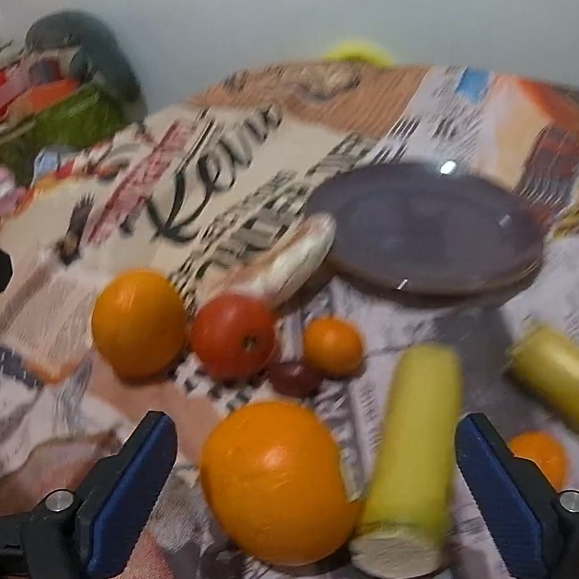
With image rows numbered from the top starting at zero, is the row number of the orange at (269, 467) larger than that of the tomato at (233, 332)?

Yes

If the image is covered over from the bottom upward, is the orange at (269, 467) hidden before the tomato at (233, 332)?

Yes

